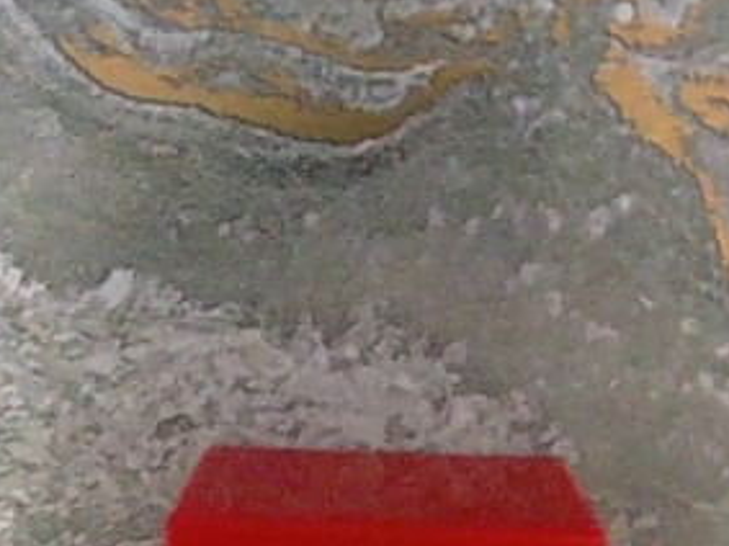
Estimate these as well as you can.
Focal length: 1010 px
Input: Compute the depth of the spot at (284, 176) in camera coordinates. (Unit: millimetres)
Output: Approximately 86 millimetres.
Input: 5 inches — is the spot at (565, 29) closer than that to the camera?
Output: yes
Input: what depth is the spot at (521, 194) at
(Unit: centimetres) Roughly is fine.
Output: Roughly 9 centimetres.
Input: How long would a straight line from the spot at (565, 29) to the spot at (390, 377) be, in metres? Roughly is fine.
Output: It's about 0.03 metres.
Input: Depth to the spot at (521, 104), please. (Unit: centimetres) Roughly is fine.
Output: 8 centimetres, roughly.
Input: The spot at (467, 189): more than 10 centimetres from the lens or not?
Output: no
